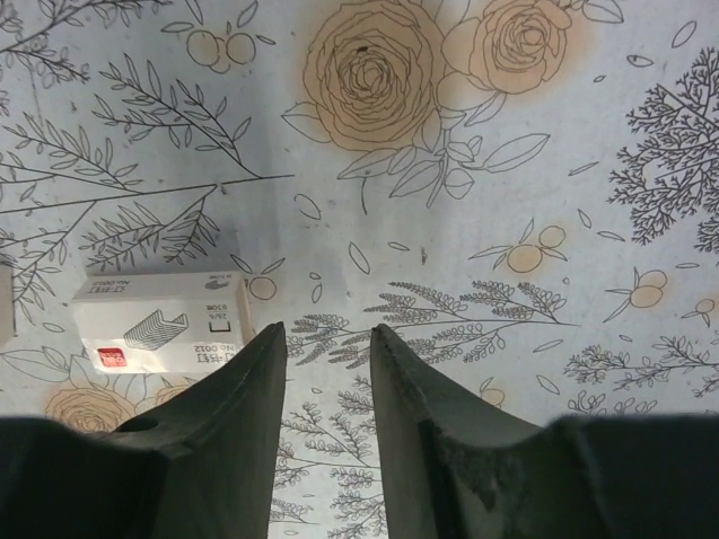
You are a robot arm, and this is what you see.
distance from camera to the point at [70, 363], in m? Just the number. 0.179
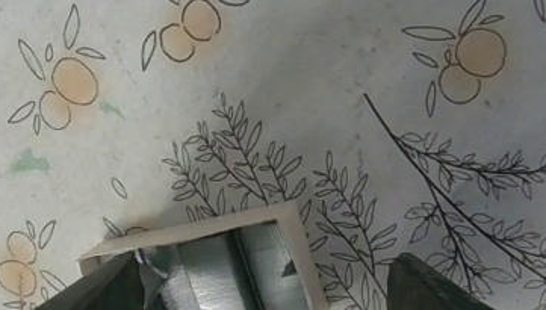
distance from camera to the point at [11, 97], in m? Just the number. 0.167
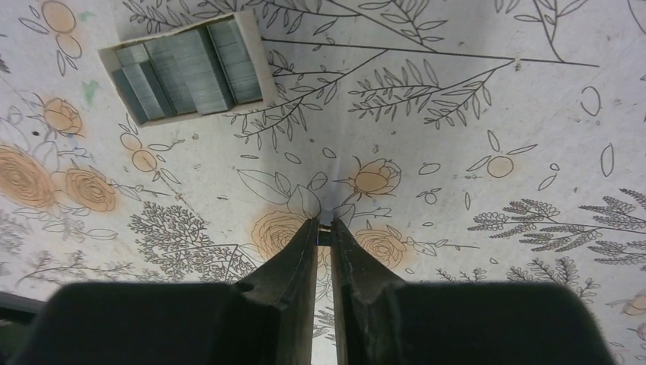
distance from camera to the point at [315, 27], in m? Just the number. 0.108
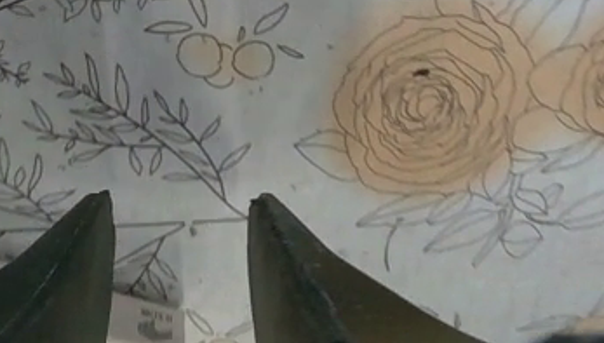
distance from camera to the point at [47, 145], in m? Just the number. 0.151
